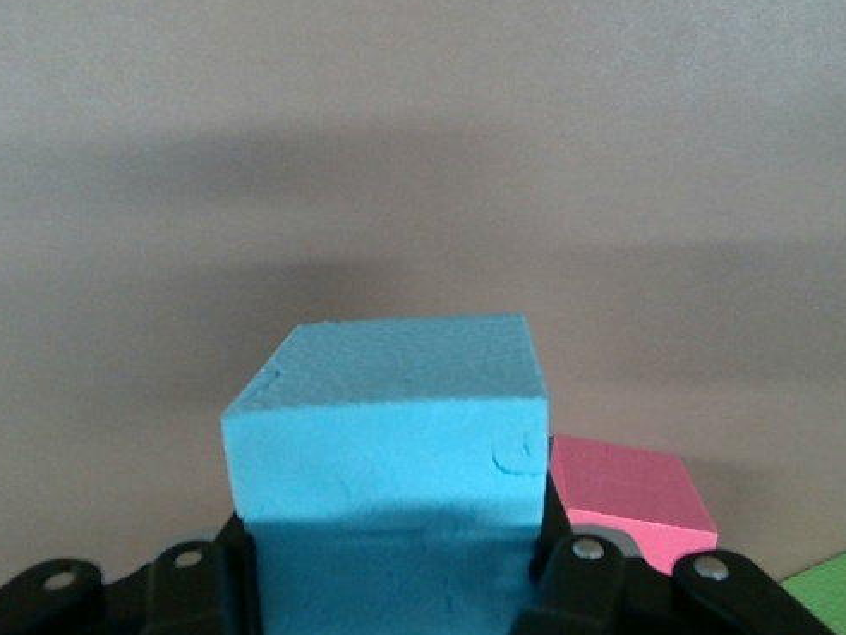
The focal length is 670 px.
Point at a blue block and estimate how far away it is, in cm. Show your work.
Position in the image: (385, 441)
Opposite edges: (232, 483), (543, 483)
Apparent size = 543 - 232 = 311 px
True size ~ 5.4 cm
Distance from the camera = focal length * true size / apparent size = 670 * 5.4 / 311 = 11.6 cm
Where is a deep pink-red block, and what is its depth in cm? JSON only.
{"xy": [628, 489], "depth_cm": 28.2}
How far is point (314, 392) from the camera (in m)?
0.120
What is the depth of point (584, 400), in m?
0.311
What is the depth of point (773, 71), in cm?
27.2
